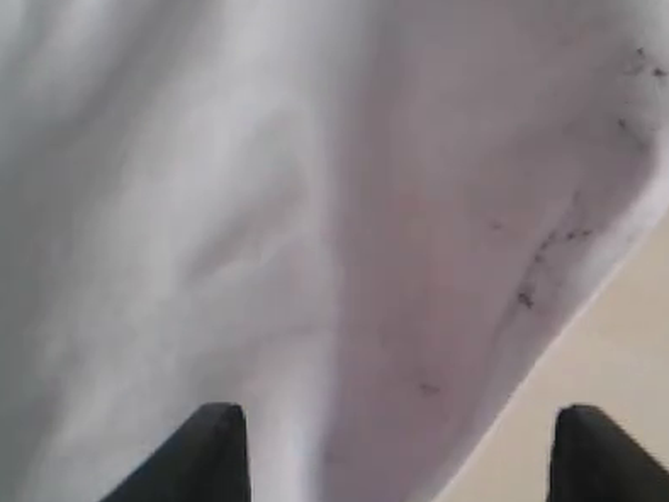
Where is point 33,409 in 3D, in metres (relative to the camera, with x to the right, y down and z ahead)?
(-0.069, 0.036, 0.200)

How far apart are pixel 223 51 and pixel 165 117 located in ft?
0.07

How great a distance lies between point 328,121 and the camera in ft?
0.72

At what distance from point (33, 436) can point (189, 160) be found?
0.07 meters

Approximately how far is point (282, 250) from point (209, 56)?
51 mm

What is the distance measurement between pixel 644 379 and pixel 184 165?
0.13 m

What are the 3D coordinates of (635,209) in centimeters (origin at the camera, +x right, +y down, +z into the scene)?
(7.8, -1.1, 21.2)

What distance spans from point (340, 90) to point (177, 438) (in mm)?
133

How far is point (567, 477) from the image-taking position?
107 mm

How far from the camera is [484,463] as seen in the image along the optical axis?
8.45 inches

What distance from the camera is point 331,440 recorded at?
0.681 feet

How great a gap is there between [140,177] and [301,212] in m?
0.04

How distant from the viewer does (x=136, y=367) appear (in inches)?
8.00

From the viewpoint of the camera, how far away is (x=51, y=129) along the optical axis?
0.693ft

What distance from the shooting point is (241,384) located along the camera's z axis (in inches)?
8.07

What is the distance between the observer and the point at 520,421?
8.49 inches

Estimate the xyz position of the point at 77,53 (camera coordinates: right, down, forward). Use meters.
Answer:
(-0.063, -0.049, 0.212)

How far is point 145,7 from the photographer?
21.4 centimetres
